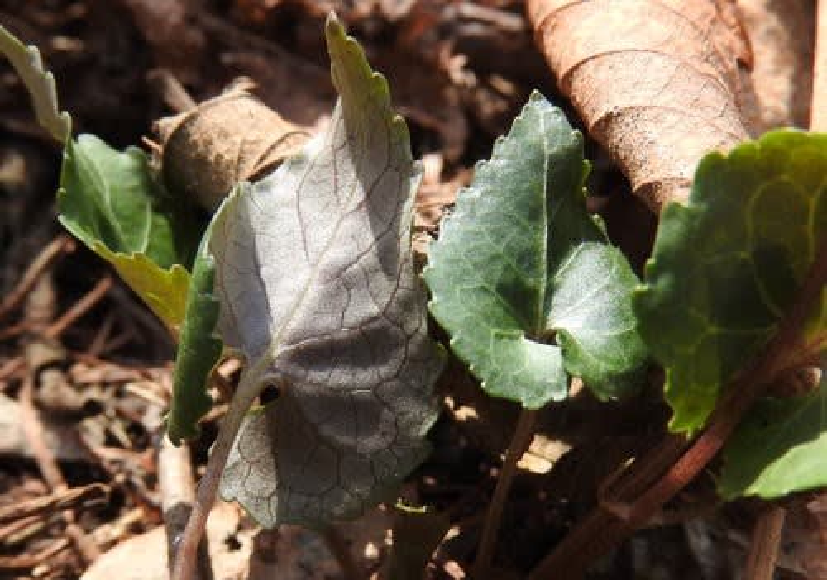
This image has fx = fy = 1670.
the green leaf at (329,314) vs the thin brown stick at (52,468), which is bigger irl
The green leaf.
